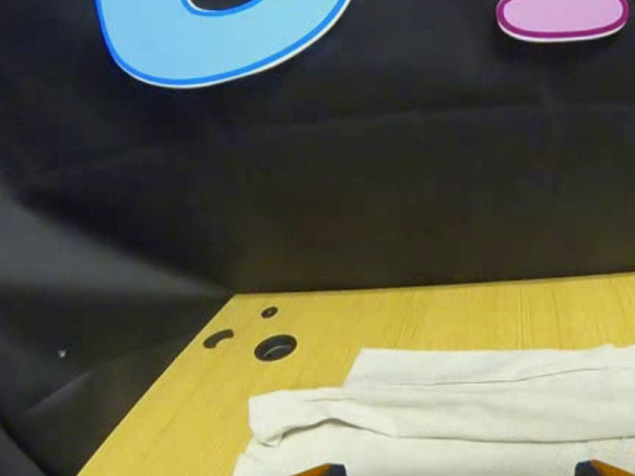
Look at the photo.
<question>Give the depth of the spot at [103, 253] relative to the camera.</question>
<answer>approximately 67.9cm</answer>
<question>What is the true 3D distance from the spot at [534, 366] to the spot at [275, 341]?</question>
<answer>approximately 31.5cm</answer>
<question>Is it the spot at [394, 141] or the spot at [534, 366] that's closer to the camera?</question>
<answer>the spot at [534, 366]</answer>
<question>How far back from the lens is the spot at [501, 417]?</question>
<answer>approximately 33.6cm</answer>
<question>How far away from the viewer does the spot at [331, 85] sit?</question>
<answer>approximately 43.9cm</answer>
<question>The spot at [275, 341] is how far from the camera?</question>
<answer>approximately 57.5cm</answer>
<question>How far does the spot at [391, 81] lie from the point of view of this shot?</question>
<answer>approximately 41.9cm</answer>
